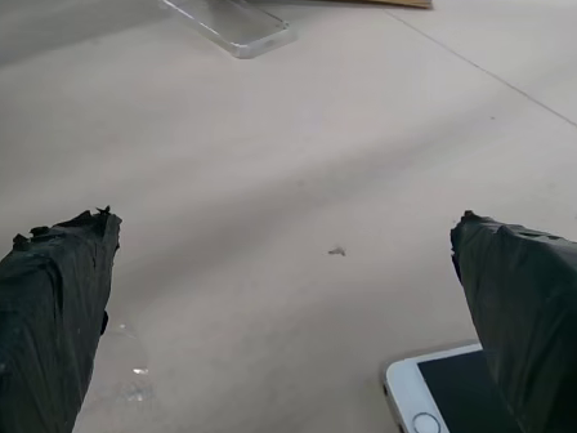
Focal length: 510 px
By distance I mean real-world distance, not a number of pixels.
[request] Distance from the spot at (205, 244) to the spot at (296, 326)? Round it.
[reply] approximately 6cm
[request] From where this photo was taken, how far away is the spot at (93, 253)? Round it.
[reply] approximately 9cm
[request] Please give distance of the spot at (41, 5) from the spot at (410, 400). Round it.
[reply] approximately 42cm
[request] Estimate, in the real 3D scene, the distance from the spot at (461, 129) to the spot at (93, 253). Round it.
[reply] approximately 29cm
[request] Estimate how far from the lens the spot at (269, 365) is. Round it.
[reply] approximately 22cm
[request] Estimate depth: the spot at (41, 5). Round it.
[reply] approximately 42cm
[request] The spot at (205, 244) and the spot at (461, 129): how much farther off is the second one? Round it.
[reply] approximately 7cm
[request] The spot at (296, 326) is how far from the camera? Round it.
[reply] approximately 23cm
